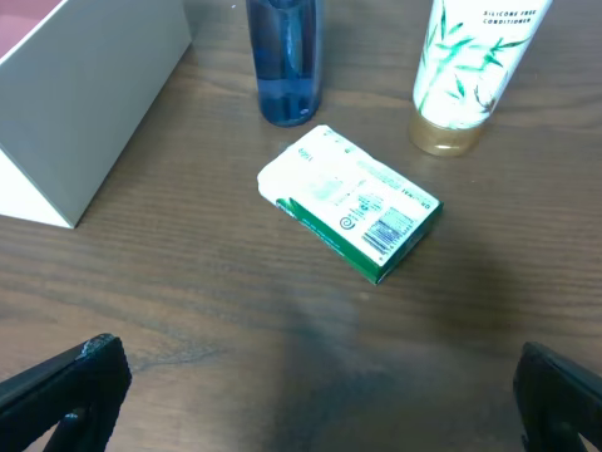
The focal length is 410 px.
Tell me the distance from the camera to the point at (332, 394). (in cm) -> 18.7 cm
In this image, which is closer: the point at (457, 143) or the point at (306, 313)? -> the point at (306, 313)
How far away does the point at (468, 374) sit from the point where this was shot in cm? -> 19.0 cm
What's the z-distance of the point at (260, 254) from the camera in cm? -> 22.8 cm
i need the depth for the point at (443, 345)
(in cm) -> 19.8 cm
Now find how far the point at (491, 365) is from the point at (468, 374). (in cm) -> 1.2 cm
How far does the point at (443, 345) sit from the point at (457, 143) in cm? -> 12.7 cm
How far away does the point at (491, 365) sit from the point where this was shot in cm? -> 19.2 cm
